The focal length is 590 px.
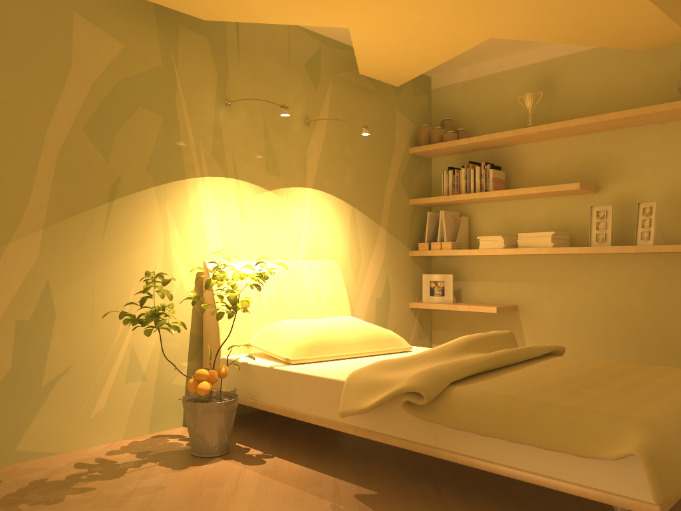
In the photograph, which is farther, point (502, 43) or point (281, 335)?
point (502, 43)

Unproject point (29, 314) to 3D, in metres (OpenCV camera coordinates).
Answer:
(-1.38, 0.26, 2.61)

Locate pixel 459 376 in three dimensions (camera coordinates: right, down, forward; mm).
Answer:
(434, 443, 2155)

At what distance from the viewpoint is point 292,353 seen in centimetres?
285

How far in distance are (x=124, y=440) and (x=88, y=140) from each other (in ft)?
4.83

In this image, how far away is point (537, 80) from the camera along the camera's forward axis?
13.7 ft

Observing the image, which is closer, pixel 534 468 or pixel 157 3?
pixel 534 468

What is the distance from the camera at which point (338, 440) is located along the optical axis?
9.55 ft

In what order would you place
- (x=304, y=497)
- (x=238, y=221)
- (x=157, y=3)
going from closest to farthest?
(x=304, y=497) < (x=157, y=3) < (x=238, y=221)

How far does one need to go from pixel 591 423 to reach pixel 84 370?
2.21 metres

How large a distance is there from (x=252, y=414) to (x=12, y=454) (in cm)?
125

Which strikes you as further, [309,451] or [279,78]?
[279,78]

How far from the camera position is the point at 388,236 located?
4.40 meters

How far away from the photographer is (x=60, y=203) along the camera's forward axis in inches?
107

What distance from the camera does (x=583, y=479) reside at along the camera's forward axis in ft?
5.75

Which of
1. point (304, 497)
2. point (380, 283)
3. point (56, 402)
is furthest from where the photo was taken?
point (380, 283)

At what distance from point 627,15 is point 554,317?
1.95 meters

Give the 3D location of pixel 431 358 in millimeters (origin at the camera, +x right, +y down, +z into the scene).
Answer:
(408, 462, 2634)

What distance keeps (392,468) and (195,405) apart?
0.90 meters

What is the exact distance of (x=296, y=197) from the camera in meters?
3.75

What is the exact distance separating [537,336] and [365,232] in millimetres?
1418

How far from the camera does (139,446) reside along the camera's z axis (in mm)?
2806

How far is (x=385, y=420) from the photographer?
2287 mm
